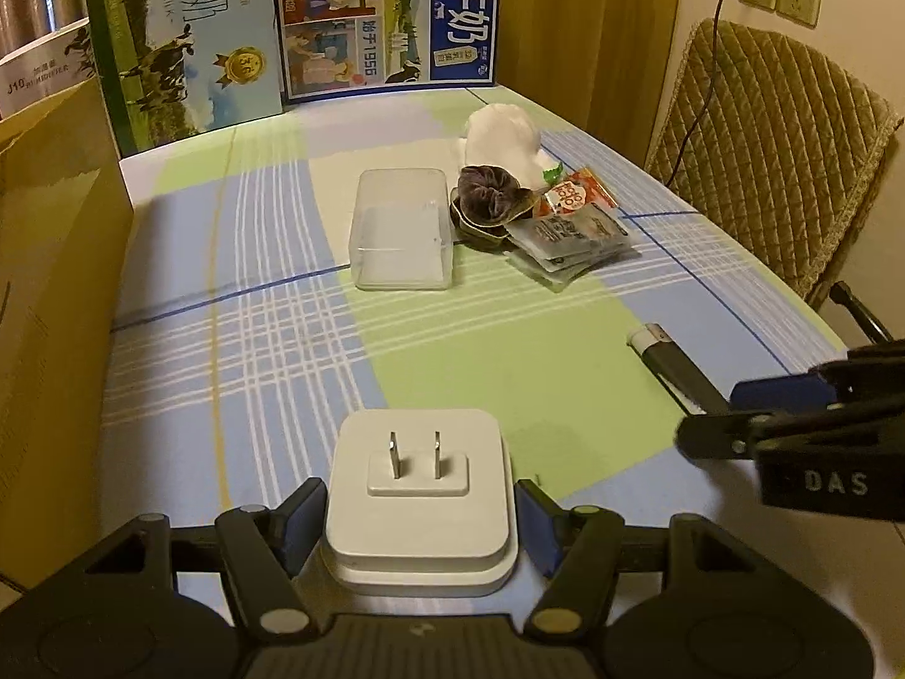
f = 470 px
The estimated width of the white charger at (421,518) is 0.055 meters.
The range from the camera to the white charger at (421,518) is 0.128 meters.
